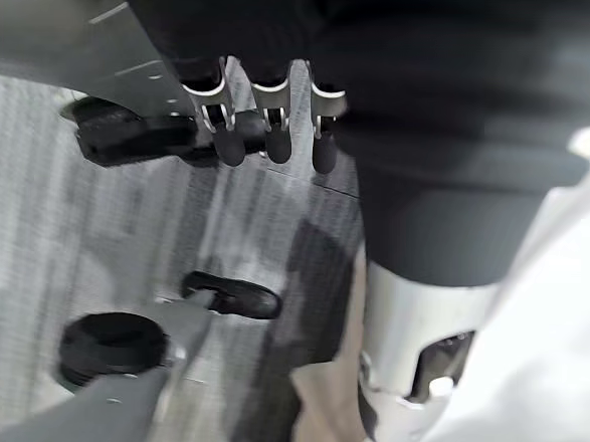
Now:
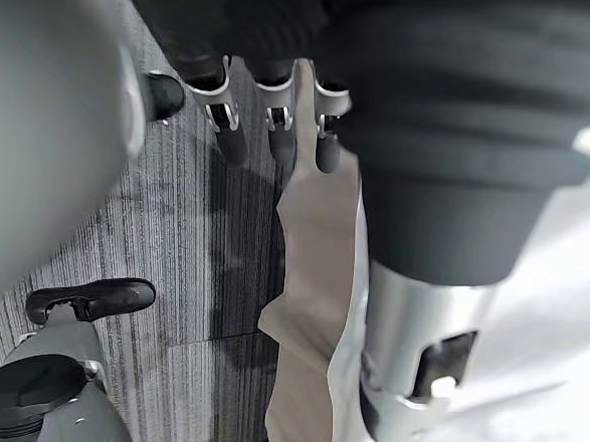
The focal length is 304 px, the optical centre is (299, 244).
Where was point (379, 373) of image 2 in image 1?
on the gripper
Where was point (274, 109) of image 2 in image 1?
on the gripper
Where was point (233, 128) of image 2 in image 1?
on the gripper
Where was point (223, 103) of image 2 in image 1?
on the gripper
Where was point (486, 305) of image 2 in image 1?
on the gripper
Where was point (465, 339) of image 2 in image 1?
on the gripper
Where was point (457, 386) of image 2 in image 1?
on the gripper
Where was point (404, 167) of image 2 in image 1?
on the gripper
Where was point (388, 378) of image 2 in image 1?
on the gripper
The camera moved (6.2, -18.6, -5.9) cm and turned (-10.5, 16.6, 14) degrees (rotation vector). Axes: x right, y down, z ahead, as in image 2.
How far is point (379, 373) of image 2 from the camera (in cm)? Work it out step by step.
Same point in image 1: it moves with the camera, so can't triangulate
Estimated depth ≈ 7.6 cm
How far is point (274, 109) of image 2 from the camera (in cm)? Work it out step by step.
Same point in image 1: it moves with the camera, so can't triangulate
Estimated depth ≈ 15.4 cm
